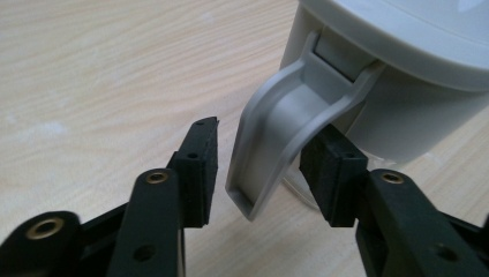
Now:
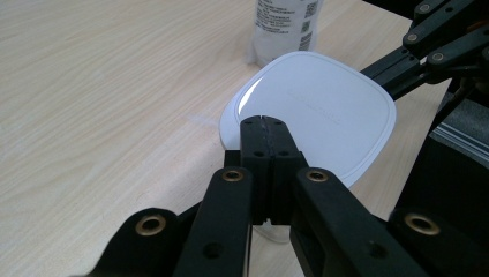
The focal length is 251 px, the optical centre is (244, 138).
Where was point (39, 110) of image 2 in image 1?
[140, 40]
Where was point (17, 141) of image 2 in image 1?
[113, 68]
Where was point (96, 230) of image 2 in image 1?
hidden
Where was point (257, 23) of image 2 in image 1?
out of view
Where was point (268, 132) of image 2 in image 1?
on the gripper
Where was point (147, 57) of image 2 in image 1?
[262, 11]
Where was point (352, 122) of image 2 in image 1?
out of view
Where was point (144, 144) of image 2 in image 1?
hidden
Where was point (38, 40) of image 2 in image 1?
out of view
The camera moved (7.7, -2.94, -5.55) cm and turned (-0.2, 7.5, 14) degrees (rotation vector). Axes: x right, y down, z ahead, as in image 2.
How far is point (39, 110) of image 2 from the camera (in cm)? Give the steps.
In image 1: (140, 40)
Lens distortion: small
Corrected for the turn = (140, 40) rotated by (0.2, -7.5, -14) degrees = (76, 66)
Disparity in y = 66 − 110 = -44 px
Pixels from centre = 66 − 138 = -72 px
Depth = (focal length × move down − pixels from centre × move ahead) / disparity = (251 × (-2.94) − (-72) × (-5.55)) / (-44) = (-737.94 − 399.6) / (-44) = -1137.54 / (-44) = 25.9 cm
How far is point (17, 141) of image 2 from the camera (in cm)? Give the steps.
In image 1: (113, 68)
Lens distortion: small
Corrected for the turn = (113, 68) rotated by (0.2, -7.5, -14) degrees = (53, 102)
Disparity in y = 102 − 141 = -39 px
Pixels from centre = 102 − 138 = -36 px
Depth = (focal length × move down − pixels from centre × move ahead) / disparity = (251 × (-2.94) − (-36) × (-5.55)) / (-39) = (-737.94 − 199.8) / (-39) = -937.74 / (-39) = 24.0 cm
